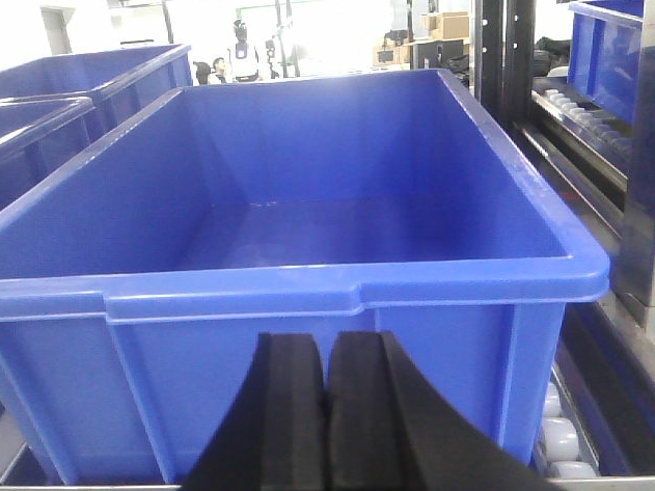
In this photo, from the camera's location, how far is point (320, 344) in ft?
0.854

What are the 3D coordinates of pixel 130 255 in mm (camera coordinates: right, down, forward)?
(-182, 9, 477)

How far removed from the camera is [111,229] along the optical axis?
0.446m

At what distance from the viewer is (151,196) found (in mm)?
529

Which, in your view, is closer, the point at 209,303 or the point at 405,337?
the point at 209,303

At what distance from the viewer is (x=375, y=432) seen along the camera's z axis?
81 mm

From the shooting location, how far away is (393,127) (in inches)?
26.02

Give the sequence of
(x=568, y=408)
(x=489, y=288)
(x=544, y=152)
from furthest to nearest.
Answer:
(x=544, y=152) → (x=568, y=408) → (x=489, y=288)

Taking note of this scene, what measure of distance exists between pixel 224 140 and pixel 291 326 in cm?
47.2

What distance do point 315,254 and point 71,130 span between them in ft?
1.105

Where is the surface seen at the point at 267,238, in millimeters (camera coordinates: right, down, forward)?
(-74, -9, 632)

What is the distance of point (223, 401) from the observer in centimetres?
29.5

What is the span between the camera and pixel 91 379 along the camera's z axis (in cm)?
29.3

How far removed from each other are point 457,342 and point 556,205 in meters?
0.099

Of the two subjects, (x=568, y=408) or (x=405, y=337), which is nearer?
(x=405, y=337)

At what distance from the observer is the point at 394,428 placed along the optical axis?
8.2cm

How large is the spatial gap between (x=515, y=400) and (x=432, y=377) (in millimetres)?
48

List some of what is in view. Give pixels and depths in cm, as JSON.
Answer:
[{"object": "bin", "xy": [306, 294], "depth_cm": 24.4}]
